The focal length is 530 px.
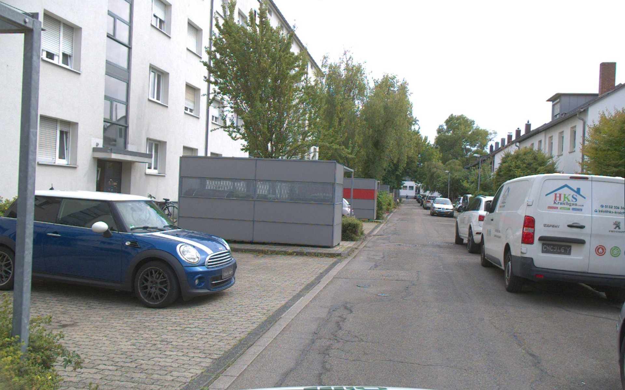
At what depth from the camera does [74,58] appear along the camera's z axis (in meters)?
16.5

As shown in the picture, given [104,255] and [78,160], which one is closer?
[104,255]

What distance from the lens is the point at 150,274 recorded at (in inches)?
276

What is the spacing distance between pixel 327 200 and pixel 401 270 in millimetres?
4255

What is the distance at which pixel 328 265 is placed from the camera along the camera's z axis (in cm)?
1124

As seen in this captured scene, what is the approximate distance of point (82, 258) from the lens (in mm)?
7212

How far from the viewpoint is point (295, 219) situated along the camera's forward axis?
47.3 ft

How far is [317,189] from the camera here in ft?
47.0

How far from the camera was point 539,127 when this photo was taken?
118ft

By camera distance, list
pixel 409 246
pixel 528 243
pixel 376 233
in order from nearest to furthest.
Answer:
1. pixel 528 243
2. pixel 409 246
3. pixel 376 233

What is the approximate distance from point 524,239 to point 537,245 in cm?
20

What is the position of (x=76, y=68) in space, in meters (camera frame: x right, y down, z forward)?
(-7.56, -3.68, 16.48)

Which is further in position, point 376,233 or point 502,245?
point 376,233

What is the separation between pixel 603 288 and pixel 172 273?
22.0ft

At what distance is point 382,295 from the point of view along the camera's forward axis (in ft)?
26.3

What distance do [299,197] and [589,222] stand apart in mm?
8086

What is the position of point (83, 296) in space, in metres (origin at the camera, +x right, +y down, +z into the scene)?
(-3.28, 1.40, 7.37)

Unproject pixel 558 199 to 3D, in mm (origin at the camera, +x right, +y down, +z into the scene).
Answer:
(3603, 108, 7866)

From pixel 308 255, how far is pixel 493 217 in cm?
467

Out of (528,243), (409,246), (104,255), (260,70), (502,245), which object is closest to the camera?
(104,255)

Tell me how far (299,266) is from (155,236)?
4539 mm

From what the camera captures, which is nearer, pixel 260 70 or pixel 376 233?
pixel 260 70

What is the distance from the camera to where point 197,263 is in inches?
278
